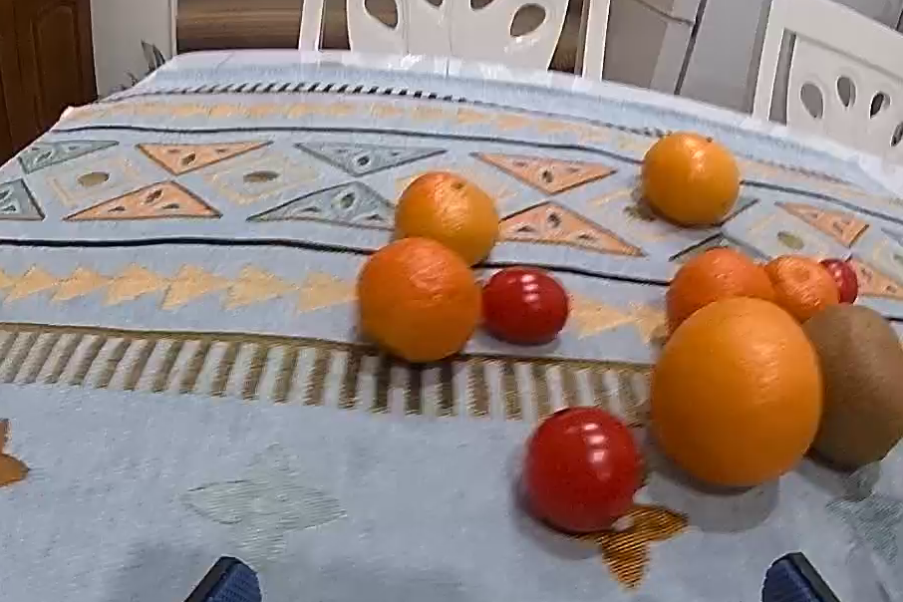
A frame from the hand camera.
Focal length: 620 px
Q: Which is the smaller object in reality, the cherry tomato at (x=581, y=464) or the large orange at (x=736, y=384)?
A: the cherry tomato
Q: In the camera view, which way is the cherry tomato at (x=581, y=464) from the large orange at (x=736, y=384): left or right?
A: left
